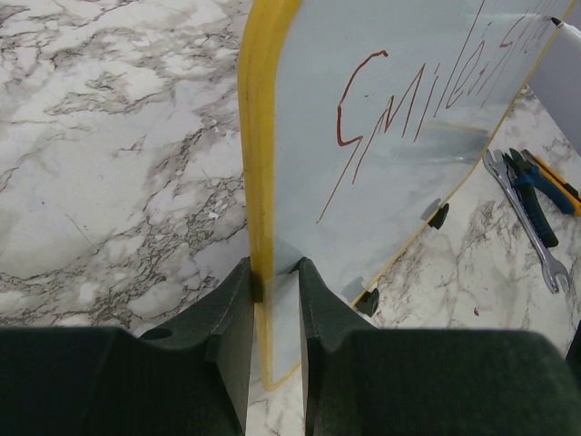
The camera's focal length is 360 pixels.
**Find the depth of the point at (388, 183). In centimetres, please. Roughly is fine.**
18 cm

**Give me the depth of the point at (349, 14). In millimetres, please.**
77 mm

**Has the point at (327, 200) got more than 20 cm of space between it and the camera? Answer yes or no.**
no

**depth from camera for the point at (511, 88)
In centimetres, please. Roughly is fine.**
29 cm

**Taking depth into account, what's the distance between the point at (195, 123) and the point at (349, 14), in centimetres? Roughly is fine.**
28 cm

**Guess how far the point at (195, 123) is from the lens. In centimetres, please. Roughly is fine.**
33 cm

